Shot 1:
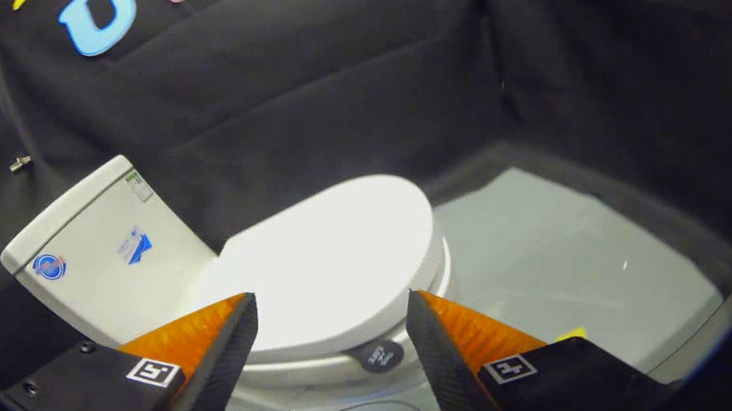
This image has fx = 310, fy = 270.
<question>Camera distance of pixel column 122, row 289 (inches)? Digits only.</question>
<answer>14.1</answer>
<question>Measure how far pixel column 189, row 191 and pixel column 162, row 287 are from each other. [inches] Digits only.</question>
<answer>23.7</answer>
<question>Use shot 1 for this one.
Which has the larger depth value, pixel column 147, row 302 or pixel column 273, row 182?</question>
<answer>pixel column 273, row 182</answer>
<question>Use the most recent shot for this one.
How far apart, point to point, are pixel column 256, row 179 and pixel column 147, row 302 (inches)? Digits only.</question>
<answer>25.1</answer>
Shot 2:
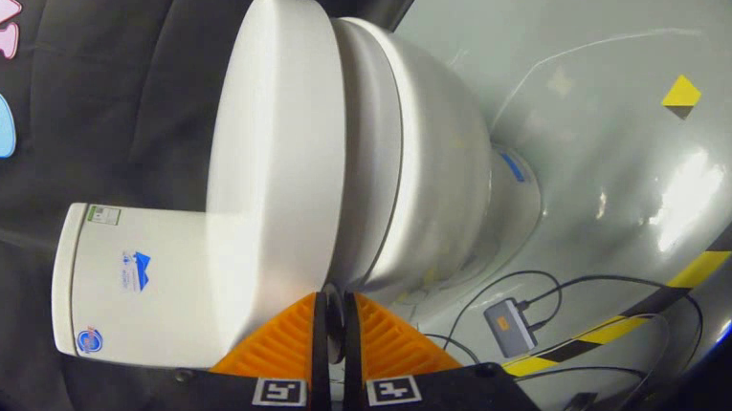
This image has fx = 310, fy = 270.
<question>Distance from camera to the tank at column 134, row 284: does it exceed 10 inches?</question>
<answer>yep</answer>
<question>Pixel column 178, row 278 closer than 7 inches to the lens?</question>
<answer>nope</answer>
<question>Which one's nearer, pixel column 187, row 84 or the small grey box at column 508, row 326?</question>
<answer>small grey box at column 508, row 326</answer>
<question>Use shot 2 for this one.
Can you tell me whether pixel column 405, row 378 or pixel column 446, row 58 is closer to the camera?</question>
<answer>pixel column 405, row 378</answer>
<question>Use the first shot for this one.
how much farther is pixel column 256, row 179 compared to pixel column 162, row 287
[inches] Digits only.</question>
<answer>20.7</answer>
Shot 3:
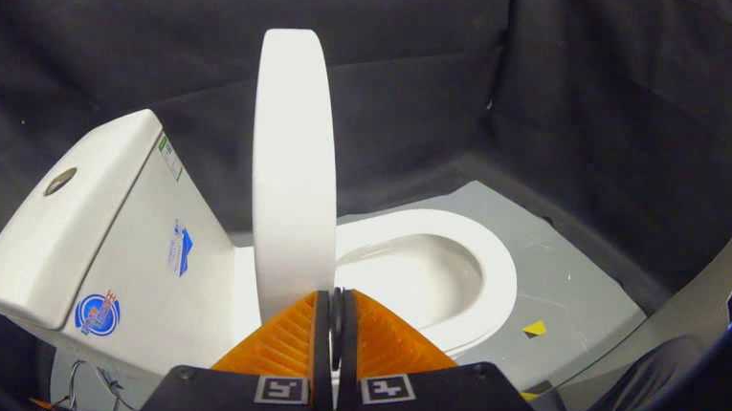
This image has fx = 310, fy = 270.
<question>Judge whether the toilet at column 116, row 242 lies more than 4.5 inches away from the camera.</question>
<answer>yep</answer>
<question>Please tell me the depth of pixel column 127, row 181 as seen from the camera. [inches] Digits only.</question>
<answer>9.4</answer>
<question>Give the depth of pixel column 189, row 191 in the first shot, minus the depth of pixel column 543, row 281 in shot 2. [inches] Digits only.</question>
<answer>20.7</answer>
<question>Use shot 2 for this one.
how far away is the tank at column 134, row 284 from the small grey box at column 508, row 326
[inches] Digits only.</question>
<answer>22.6</answer>
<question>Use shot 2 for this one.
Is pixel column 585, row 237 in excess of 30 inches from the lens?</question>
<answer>nope</answer>
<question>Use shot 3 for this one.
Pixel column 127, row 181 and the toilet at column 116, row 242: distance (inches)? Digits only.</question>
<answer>3.0</answer>
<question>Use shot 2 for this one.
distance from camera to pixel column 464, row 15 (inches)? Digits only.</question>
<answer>22.1</answer>
